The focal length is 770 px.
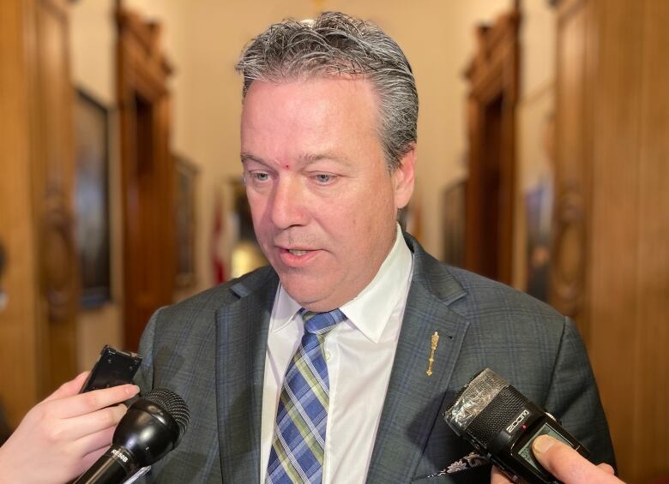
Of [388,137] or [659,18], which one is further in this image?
[659,18]

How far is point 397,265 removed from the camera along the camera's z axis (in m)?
1.71

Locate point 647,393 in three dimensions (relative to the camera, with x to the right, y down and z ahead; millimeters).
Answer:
(1465, 709, 3613)

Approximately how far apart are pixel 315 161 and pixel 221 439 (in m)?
0.59

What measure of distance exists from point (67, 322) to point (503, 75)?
11.8ft

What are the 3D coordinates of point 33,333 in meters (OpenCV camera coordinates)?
(-1.55, 0.47, 3.97)

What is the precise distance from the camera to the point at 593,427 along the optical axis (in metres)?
1.56

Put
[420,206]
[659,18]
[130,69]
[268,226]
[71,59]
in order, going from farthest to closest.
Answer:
[420,206], [130,69], [71,59], [659,18], [268,226]

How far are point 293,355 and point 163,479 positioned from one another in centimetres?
36

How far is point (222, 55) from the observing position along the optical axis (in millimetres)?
9352

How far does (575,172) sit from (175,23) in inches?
240

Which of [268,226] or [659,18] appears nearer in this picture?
[268,226]

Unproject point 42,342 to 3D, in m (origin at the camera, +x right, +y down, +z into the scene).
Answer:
(-1.53, 0.52, 4.04)

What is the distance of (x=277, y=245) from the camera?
1.50 metres

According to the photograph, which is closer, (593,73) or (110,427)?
(110,427)

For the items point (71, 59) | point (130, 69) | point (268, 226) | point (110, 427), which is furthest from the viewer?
point (130, 69)

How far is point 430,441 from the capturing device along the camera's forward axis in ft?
4.86

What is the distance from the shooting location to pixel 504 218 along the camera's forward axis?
5820 mm

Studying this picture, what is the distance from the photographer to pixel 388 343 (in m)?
1.65

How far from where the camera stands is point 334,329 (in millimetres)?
1643

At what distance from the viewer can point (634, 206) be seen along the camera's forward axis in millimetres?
3604

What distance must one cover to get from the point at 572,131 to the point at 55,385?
122 inches

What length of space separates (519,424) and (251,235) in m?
8.37
